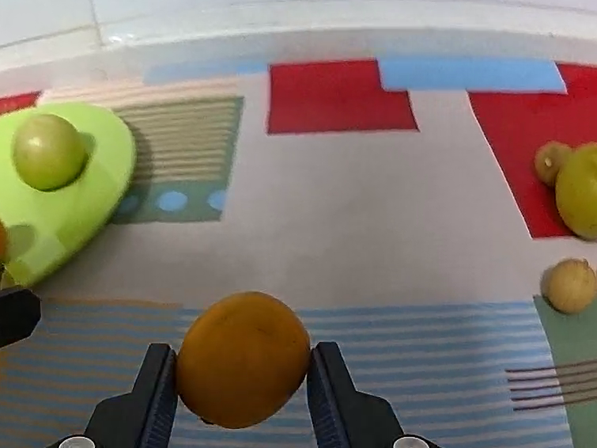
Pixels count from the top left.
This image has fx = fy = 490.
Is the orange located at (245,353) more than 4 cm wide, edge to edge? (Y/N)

N

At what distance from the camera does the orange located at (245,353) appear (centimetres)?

Seen from the camera, the orange located at (245,353) lies at a depth of 11 cm.

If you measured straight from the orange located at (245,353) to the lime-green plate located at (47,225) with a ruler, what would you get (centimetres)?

The Euclidean distance from the orange located at (245,353) to the lime-green plate located at (47,225) measures 21 cm.

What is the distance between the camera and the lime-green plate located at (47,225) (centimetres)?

The lime-green plate located at (47,225) is at a depth of 28 cm.

